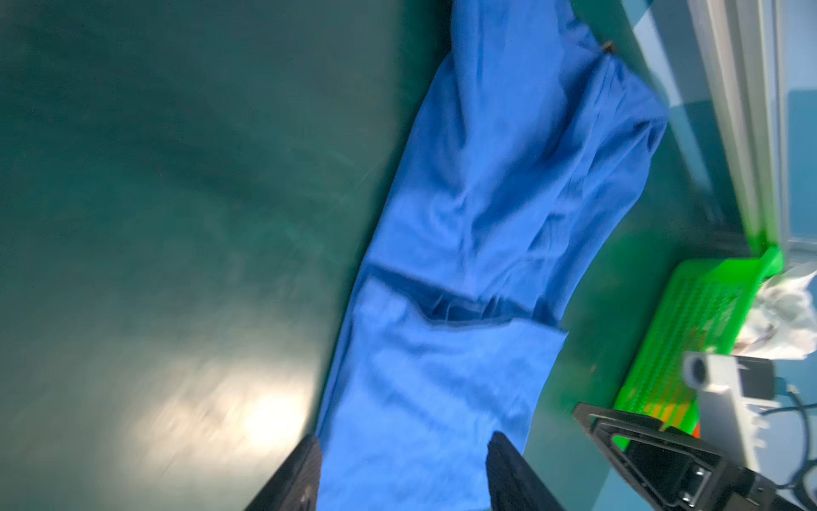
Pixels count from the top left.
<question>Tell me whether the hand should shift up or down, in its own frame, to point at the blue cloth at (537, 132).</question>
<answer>up</answer>
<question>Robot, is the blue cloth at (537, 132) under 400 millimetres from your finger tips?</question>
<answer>yep</answer>
